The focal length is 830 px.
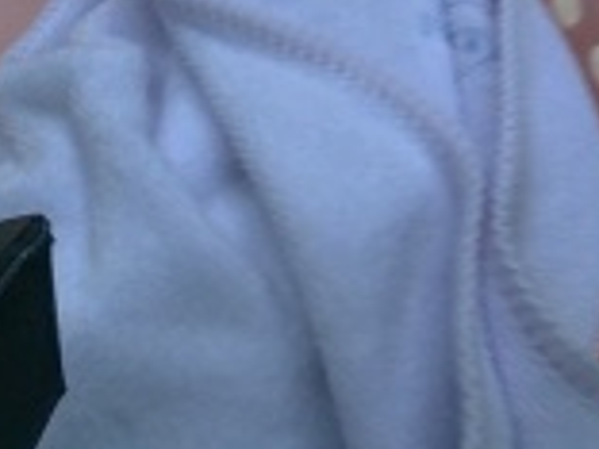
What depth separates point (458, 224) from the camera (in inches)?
4.67

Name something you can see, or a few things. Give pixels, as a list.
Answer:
- cloth [320,301]

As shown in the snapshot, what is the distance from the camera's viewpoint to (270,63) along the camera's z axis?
123 mm

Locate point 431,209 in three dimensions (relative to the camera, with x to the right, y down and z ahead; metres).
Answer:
(0.019, -0.002, 0.117)

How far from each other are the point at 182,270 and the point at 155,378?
16mm

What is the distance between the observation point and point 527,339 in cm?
11.7

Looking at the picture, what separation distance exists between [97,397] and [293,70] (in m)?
0.055

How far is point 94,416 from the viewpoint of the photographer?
0.386 feet

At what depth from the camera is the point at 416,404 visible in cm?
11.5

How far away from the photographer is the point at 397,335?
113 millimetres

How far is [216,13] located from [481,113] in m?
0.044

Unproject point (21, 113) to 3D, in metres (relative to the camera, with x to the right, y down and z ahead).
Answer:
(-0.045, -0.018, 0.134)

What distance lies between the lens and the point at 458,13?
0.142 m

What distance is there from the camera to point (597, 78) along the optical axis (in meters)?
0.163

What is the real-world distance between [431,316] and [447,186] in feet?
0.061
